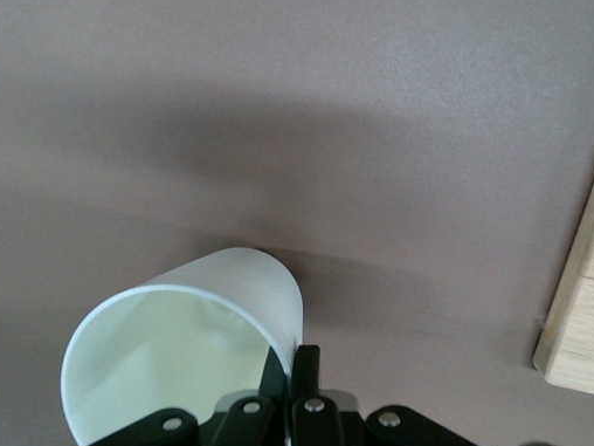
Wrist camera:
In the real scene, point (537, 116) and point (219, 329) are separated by 17.6cm, point to point.
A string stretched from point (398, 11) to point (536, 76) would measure 6.7cm.
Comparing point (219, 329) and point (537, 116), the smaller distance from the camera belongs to point (537, 116).
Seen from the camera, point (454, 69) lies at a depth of 19.1cm.
